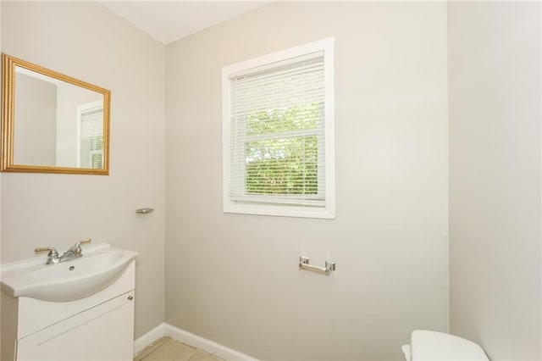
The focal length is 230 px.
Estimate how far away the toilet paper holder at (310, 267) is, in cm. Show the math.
Opposite edges: (298, 262), (335, 268)
Actual size ≈ 23.3 cm
Size in the image = √((335 − 298)² + (268 − 262)²) = 37 px
Distance from the camera = focal length × actual size ÷ size in the image = 230 × 23.3 ÷ 37 = 144.8 cm
